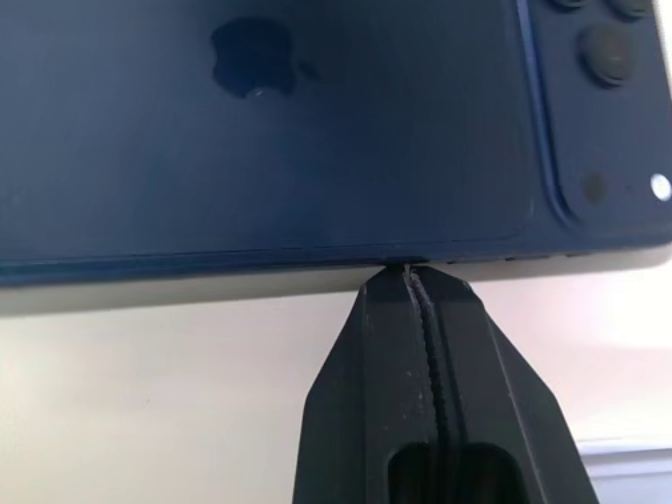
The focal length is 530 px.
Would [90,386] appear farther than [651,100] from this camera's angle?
No

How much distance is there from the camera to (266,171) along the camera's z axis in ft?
0.29

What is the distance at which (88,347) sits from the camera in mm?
85

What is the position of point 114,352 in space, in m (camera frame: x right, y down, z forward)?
(-0.035, 0.016, 0.085)

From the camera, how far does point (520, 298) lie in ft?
0.34

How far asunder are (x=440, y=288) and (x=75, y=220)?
5.7 cm

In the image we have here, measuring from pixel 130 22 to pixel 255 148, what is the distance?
0.03 metres

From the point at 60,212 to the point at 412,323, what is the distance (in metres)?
0.06

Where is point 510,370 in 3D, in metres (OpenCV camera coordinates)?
(0.022, 0.015, 0.066)

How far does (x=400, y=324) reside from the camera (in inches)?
2.82

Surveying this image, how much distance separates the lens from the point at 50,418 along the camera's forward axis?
8.3cm

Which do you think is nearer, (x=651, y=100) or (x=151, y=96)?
(x=151, y=96)

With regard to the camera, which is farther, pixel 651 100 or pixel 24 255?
pixel 651 100

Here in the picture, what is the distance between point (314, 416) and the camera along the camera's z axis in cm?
6.2

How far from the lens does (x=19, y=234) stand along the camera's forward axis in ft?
0.26

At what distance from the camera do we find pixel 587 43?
10.9 cm

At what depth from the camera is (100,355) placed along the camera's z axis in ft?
0.28

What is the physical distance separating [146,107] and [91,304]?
3.3cm

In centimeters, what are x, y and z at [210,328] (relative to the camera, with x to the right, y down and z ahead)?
(-2.0, 1.3, 8.7)

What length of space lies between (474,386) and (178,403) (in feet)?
0.16
